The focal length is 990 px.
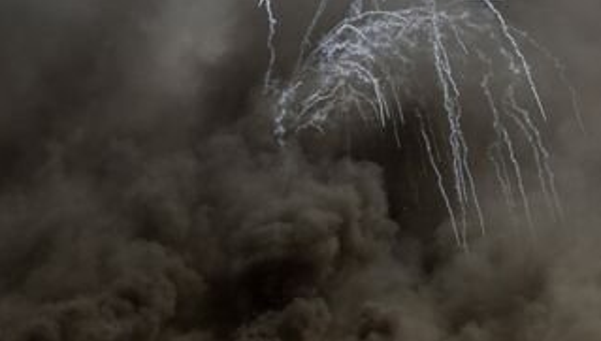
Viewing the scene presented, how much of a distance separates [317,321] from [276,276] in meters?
6.46

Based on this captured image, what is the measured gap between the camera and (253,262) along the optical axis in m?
76.5

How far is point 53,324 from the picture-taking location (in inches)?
2652

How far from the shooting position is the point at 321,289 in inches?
3099

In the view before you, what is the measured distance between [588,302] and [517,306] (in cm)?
590

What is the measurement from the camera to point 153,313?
7174 cm

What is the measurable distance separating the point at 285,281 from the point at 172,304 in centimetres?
885

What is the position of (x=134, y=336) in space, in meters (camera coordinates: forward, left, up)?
(70.49, 11.61, -11.67)

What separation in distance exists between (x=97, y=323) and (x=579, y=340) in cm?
3380

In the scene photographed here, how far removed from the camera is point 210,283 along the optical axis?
80381mm

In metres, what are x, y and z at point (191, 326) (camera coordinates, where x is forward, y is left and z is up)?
(78.35, 8.52, -12.28)

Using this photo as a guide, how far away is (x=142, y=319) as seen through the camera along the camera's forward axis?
7090 cm

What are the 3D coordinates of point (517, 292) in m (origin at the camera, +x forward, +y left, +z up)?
(79.21, -17.47, -9.90)

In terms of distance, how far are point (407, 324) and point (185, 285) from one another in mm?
17794

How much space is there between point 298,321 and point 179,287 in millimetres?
11174

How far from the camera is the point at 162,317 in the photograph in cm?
7353

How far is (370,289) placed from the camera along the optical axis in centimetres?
7940

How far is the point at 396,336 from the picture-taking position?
231ft
